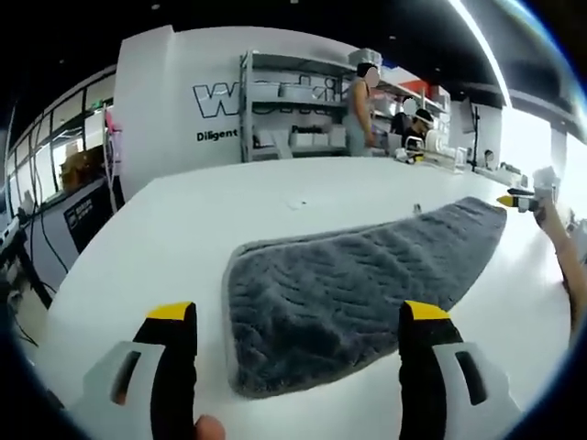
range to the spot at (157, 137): 176.9cm.
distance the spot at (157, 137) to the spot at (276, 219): 243.5cm.
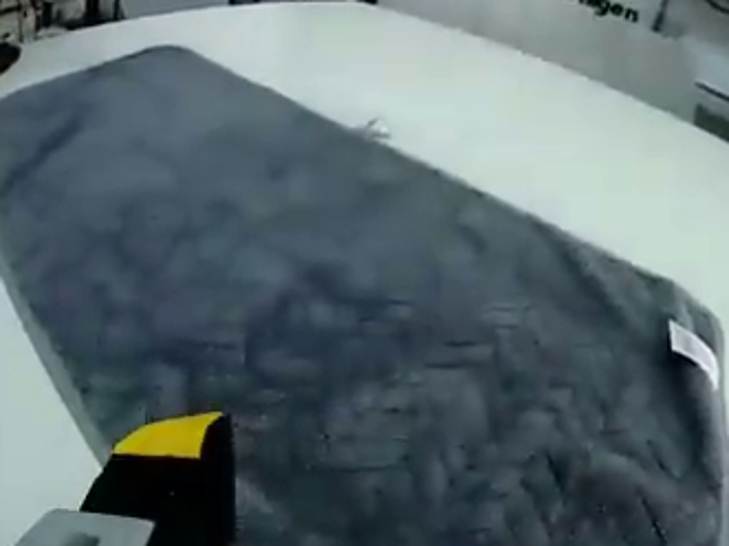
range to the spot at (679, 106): 121.8cm.
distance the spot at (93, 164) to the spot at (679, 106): 160.7cm.
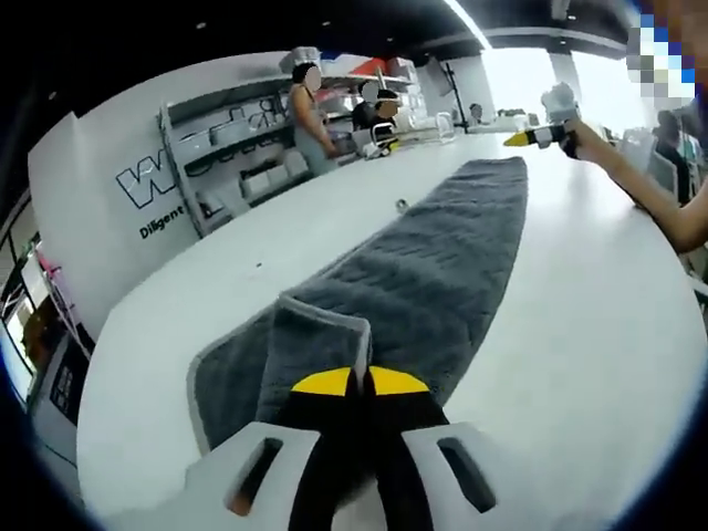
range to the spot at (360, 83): 292.9cm.
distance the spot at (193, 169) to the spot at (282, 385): 261.5cm.
